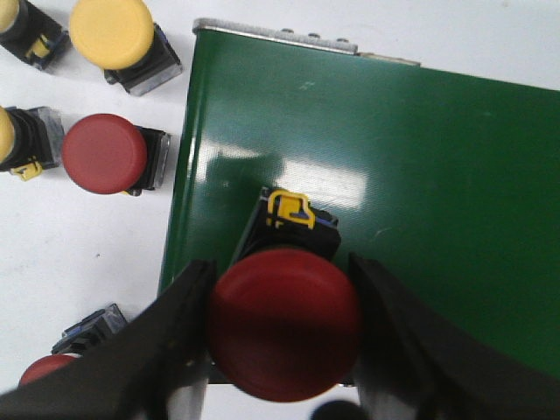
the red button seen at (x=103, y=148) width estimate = 38 millimetres.
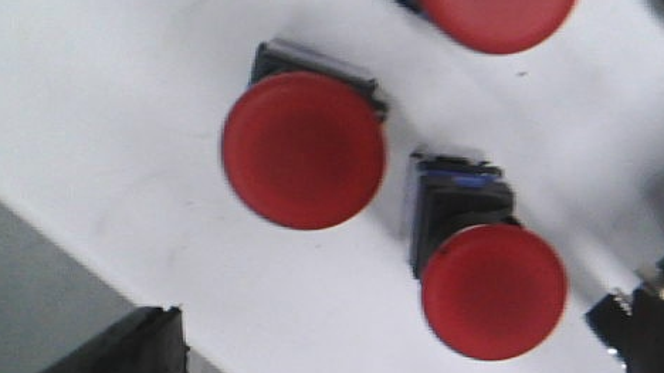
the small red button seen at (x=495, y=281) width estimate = 37 millimetres.
